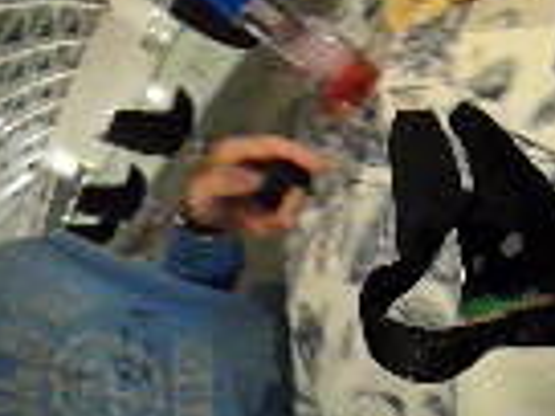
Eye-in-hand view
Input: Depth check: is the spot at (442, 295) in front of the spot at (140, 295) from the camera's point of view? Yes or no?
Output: Yes.
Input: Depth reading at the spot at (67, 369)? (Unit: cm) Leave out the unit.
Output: 26.4
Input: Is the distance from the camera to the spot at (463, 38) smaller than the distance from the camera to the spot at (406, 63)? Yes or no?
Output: Yes.
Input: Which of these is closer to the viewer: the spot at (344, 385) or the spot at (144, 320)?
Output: spot at (344, 385)
